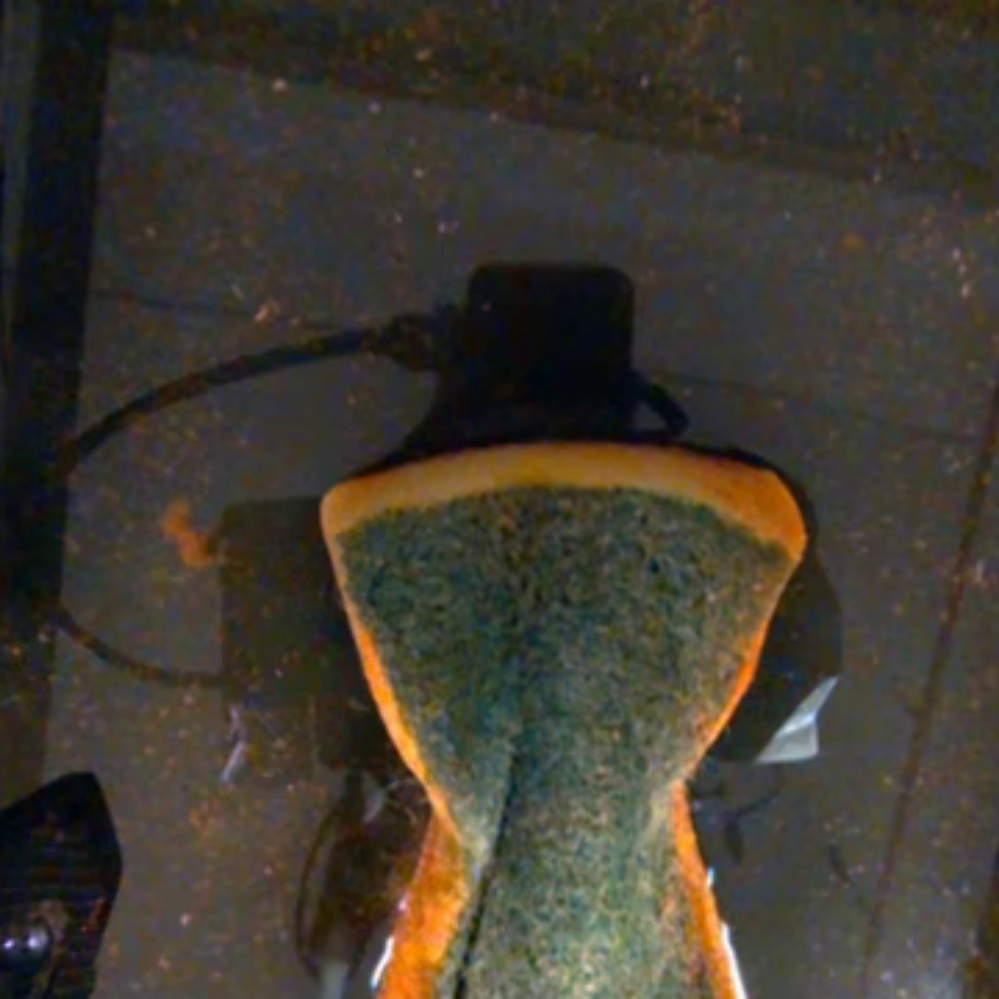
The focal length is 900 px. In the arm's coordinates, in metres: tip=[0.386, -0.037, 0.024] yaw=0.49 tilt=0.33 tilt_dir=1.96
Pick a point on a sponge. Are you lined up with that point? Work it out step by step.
Sponge: at (559, 570)
Going straight down, the gripper lands at: (557, 808)
Offset right in the picture ≈ 0.000 m
Offset up in the picture ≈ 0.026 m
Picture right, in the arm's axes = (cos(yaw), sin(yaw)) = (cos(0.49), sin(0.49)) = (0.882, 0.471)
Picture up, in the arm's axes = (-sin(yaw), cos(yaw)) = (-0.471, 0.882)
Move = offset right × picture right + offset up × picture up = 0.000 × (0.882, 0.471) + 0.026 × (-0.471, 0.882) = (-0.012, 0.023) m
New position = tip + move = (0.386, -0.037) + (-0.012, 0.023) = (0.374, -0.014) m
Length of the move = √((-0.012)² + 0.023²) = 0.026 m
Lined up (within 0.02 m)? 0.026 ≥ 0.02, so no
